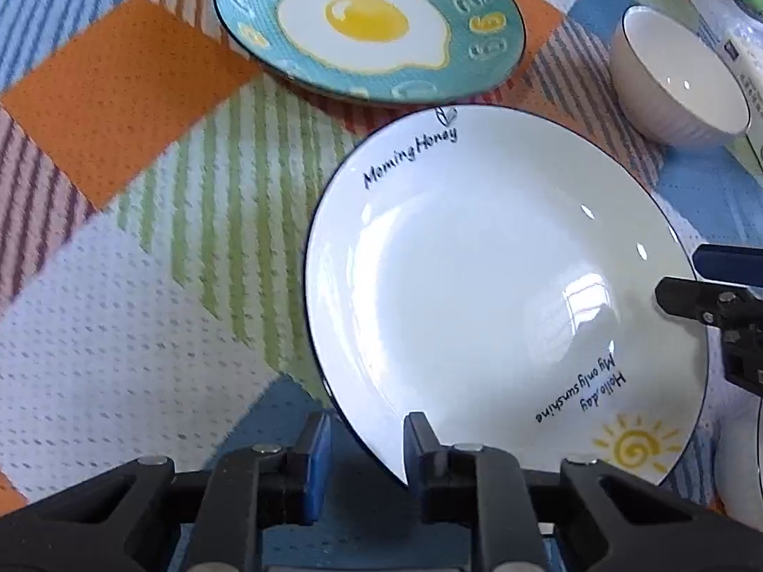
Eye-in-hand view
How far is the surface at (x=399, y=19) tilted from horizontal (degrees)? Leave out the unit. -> 0
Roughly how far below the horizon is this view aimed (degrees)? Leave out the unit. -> 64
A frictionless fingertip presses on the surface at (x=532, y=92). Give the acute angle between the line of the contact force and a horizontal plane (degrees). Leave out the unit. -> 90
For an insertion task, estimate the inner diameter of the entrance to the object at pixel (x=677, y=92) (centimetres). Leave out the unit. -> 11.1
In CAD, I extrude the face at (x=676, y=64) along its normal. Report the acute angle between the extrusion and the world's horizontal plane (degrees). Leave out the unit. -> 48
